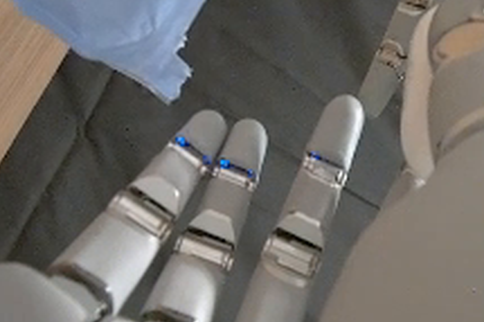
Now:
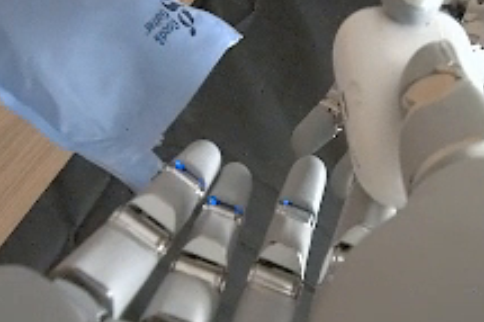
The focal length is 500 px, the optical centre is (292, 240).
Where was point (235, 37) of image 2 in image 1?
out of view
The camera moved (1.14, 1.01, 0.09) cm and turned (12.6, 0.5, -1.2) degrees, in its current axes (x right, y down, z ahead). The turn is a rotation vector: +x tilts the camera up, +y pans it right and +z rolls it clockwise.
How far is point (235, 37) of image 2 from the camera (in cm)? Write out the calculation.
Same point in image 1: out of view, so can't triangulate
Depth by eye: about 28.0 cm
